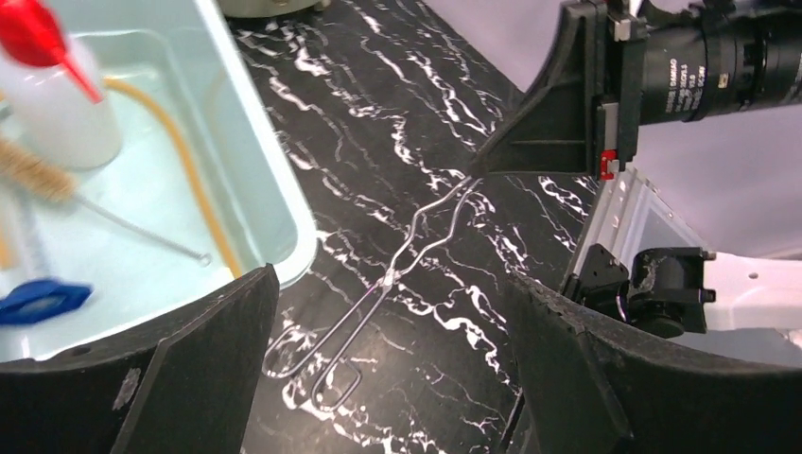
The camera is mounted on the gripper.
To get the brush at [40, 177] to the position of the red-nozzled wash bottle at [51, 80], move it in camera terms 1.9 inches right, 2.1 inches up and 1.8 inches back.
On the horizontal axis of the image, the gripper is positioned relative to the red cap at [31, 40] on the right.
In image terms, the vertical direction the red cap at [31, 40] must move to reach the brush at [40, 177] is down.
